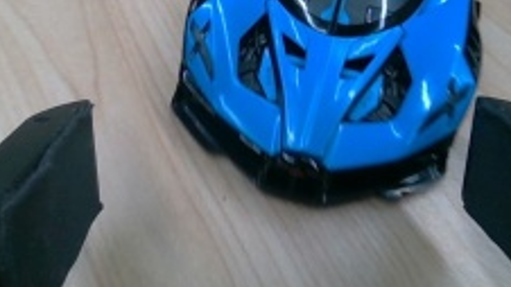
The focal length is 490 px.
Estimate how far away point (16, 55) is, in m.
0.134
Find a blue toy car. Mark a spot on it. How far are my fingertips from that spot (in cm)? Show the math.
Where the fingertips would meet: pixel (277, 118), depth ~ 11.2 cm
Blue toy car: pixel (331, 64), depth ~ 9.2 cm
Ahead = object depth - fingertip depth = 9.2 - 11.2 = -2.0 cm
Right of the fingertips ~ 0.8 cm
Down from the fingertips ~ -1.1 cm
Straight-line distance = sqrt(ahead**2 + right**2 + down**2) = sqrt((-2.0)**2 + 0.8**2 + (-1.1)**2) = 2.4 cm
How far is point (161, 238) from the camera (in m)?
0.109
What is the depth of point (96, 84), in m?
0.130
